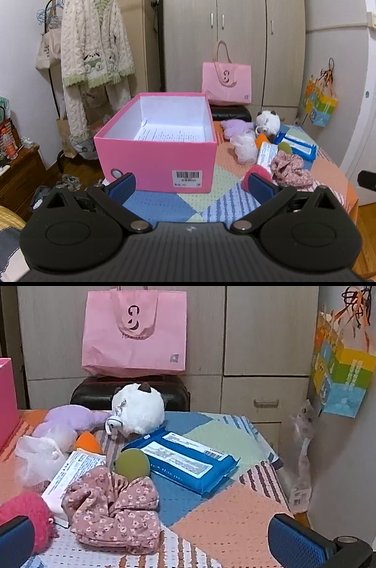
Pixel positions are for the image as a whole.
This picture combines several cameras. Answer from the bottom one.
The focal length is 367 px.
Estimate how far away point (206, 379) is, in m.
1.267
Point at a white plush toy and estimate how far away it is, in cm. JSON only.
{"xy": [139, 408], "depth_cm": 49.6}
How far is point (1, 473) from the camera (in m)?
0.445
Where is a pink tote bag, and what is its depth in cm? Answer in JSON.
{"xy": [134, 332], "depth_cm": 106.8}
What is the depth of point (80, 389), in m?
1.104
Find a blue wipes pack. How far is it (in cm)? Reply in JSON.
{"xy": [186, 463], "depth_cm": 43.0}
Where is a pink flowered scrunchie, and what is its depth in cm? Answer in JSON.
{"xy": [114, 510], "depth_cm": 35.1}
